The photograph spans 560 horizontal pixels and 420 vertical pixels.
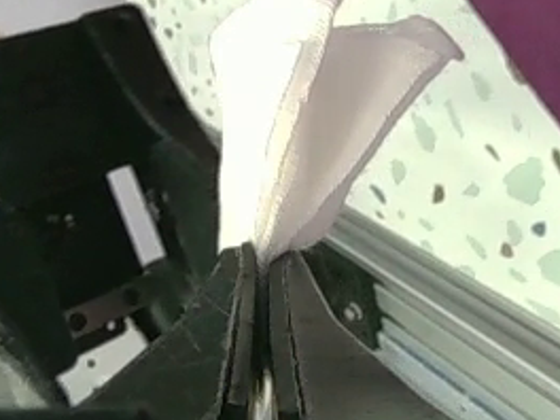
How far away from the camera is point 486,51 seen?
36.6cm

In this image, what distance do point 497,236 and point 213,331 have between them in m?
0.35

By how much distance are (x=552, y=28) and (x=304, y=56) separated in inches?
8.27

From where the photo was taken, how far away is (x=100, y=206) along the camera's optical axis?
26.9 cm

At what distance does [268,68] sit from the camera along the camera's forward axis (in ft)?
0.48

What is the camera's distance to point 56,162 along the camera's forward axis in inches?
9.90

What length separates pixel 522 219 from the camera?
0.40 meters

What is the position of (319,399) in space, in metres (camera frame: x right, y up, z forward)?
(0.004, -0.018, 0.079)

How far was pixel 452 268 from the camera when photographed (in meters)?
0.49

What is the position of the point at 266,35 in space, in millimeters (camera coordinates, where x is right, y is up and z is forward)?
(-3, 32, 149)

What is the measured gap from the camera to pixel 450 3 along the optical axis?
1.213 feet

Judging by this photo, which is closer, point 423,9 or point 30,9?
point 423,9

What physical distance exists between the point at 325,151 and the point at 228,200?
0.79 inches

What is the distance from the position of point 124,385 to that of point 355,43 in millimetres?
82

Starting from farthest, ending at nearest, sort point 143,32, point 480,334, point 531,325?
1. point 480,334
2. point 531,325
3. point 143,32

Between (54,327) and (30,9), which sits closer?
(54,327)

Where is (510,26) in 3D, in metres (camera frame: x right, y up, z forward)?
(0.095, 0.076, 0.340)

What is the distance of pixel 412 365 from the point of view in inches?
23.21

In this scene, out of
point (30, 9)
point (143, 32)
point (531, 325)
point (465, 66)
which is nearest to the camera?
point (143, 32)

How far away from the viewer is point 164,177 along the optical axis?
24.8 centimetres

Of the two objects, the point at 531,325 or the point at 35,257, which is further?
the point at 531,325

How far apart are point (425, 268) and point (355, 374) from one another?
1.431ft
